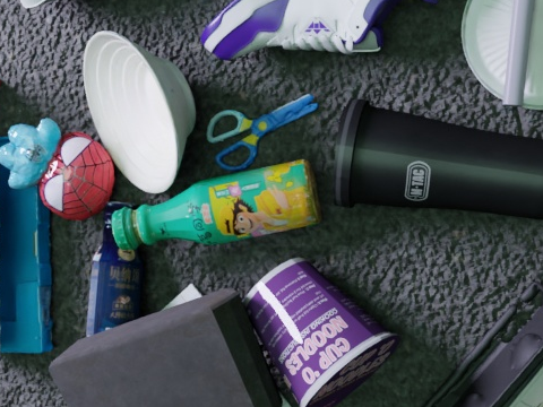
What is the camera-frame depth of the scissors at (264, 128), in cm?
108.4
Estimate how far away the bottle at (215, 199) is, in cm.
105.8
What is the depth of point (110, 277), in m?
1.089
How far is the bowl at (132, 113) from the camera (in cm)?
108.0
